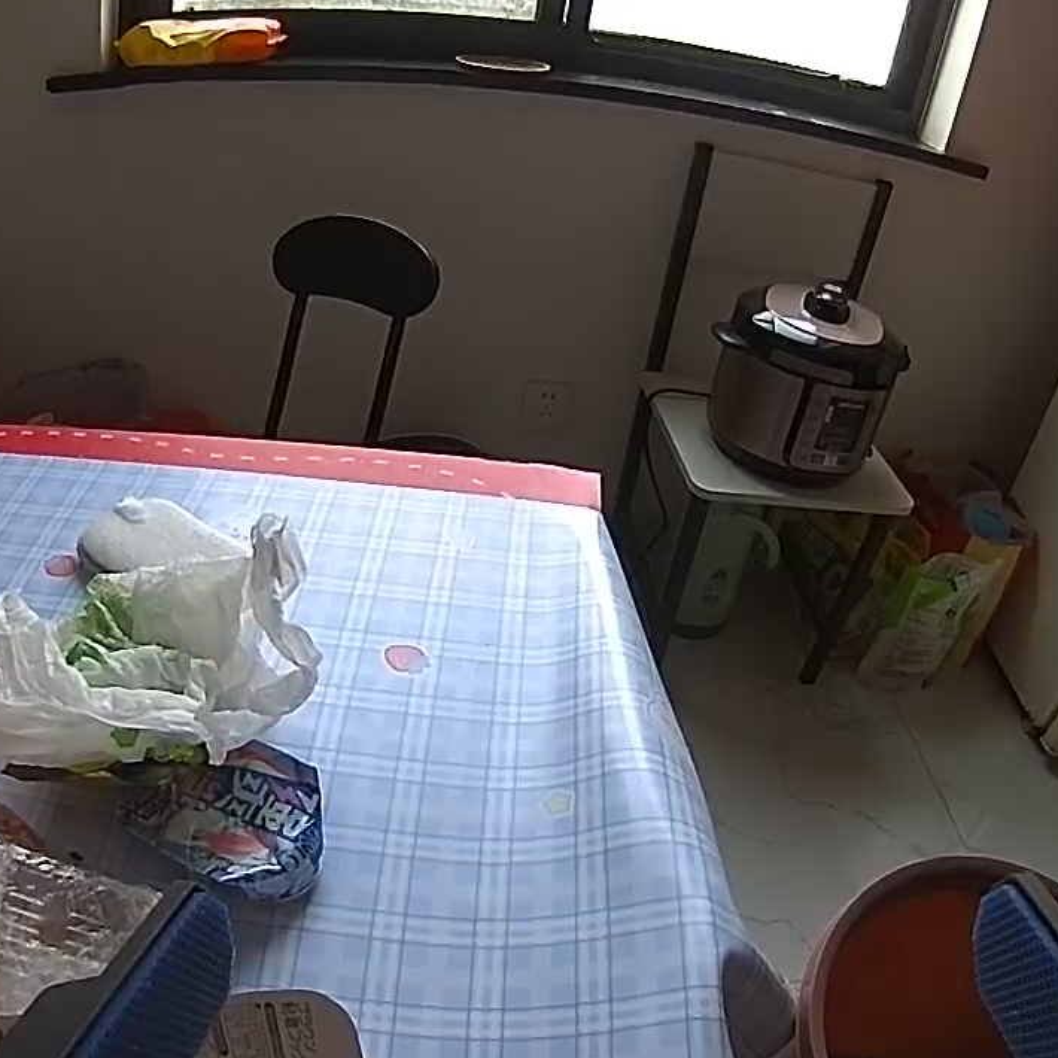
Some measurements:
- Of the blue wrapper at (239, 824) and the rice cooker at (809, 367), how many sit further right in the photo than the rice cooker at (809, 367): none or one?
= none
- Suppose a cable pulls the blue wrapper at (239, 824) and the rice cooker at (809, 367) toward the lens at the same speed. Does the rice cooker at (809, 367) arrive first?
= no
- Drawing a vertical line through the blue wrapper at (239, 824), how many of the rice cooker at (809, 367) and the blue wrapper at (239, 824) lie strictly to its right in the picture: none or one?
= one
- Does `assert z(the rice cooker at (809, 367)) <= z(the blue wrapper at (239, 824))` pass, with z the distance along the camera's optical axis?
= no
